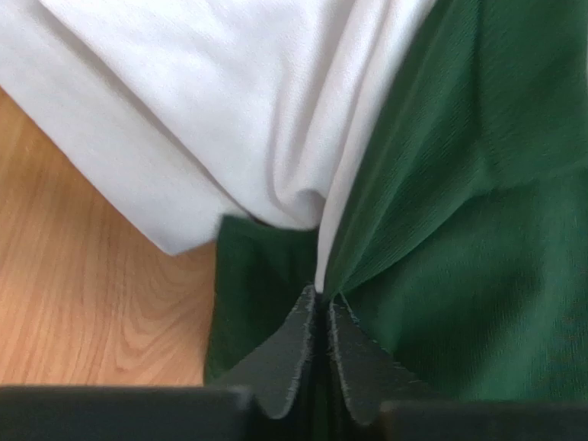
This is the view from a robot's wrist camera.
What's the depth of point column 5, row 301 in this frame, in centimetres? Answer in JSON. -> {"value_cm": 19.0}
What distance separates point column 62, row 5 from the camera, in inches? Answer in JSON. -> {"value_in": 5.5}
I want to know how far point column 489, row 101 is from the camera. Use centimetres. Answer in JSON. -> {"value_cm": 14.1}
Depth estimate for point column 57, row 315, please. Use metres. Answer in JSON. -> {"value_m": 0.194}
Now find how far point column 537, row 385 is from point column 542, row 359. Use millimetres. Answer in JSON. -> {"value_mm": 8}
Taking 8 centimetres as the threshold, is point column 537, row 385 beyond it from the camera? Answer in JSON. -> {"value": true}
